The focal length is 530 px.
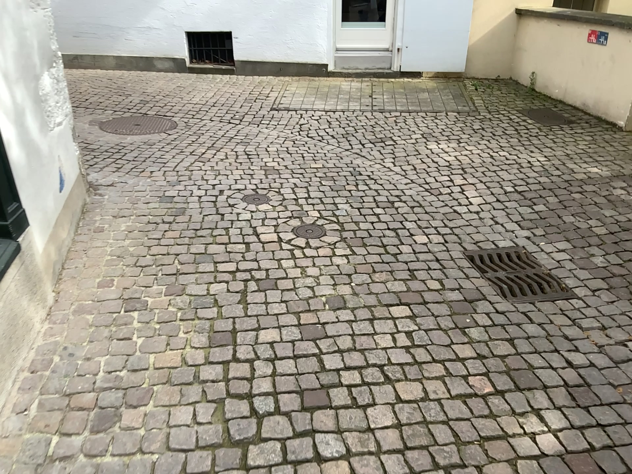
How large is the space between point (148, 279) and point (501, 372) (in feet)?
5.61

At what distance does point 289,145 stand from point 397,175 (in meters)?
1.10

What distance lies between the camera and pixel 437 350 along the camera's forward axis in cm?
222

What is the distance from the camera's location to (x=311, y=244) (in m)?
3.05

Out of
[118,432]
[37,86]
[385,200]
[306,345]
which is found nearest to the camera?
[118,432]

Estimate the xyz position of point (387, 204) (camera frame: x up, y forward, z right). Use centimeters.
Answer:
(22, 357, 52)

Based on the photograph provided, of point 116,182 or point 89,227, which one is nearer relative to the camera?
point 89,227

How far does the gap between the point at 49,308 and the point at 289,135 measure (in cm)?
303

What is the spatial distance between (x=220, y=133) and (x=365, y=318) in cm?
310

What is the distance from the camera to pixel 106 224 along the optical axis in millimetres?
3180

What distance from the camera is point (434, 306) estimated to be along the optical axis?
252 centimetres

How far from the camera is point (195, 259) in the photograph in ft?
9.39

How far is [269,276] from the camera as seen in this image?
2723mm

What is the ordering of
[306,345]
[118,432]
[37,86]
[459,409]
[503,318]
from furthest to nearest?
[37,86]
[503,318]
[306,345]
[459,409]
[118,432]

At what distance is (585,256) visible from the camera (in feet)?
9.79

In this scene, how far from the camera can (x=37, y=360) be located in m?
2.08

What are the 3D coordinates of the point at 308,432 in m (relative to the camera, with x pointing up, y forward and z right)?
(-0.67, 1.81, -0.01)

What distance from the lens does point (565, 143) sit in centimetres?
465

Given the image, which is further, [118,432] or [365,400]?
[365,400]

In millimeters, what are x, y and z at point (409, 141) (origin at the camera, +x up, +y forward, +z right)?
(880, 4805, 905)

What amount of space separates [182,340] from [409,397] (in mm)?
959

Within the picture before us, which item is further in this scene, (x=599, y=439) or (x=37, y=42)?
(x=37, y=42)

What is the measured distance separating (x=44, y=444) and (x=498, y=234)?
2616 mm
